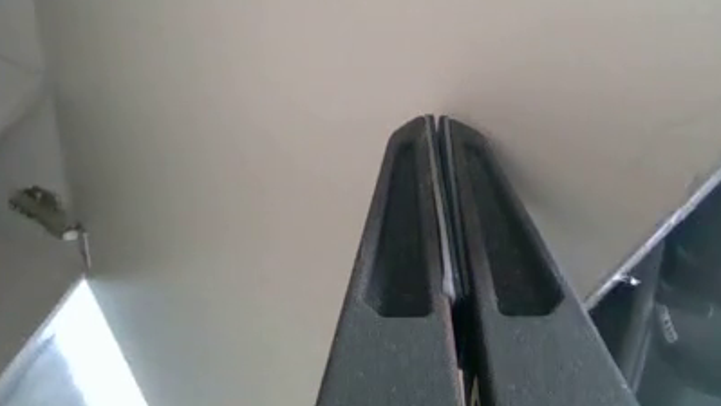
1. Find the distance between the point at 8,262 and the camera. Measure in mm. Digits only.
628
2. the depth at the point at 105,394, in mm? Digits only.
717
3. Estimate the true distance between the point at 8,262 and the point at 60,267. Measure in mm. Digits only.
50
